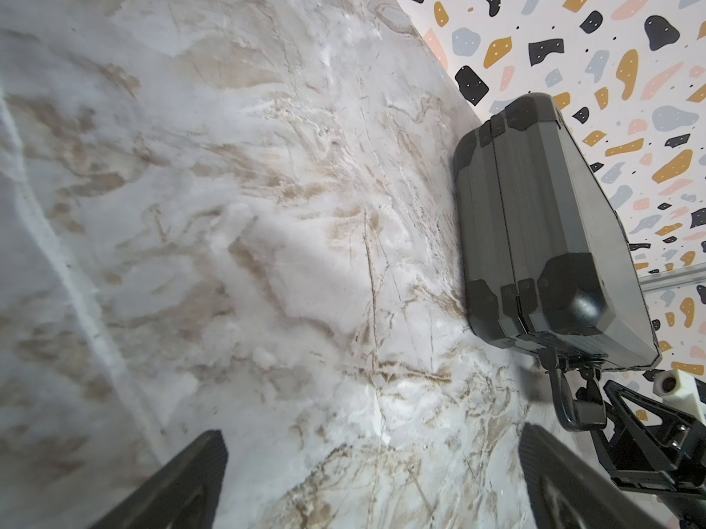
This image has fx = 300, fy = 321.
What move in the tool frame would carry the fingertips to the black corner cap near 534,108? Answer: 5.6in to the right, 3.6in up, 9.3in forward.
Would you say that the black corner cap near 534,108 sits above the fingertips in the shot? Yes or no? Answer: Yes.
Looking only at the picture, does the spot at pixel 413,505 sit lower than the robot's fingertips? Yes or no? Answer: Yes.
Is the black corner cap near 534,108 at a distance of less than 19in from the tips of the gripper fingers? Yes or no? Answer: Yes.
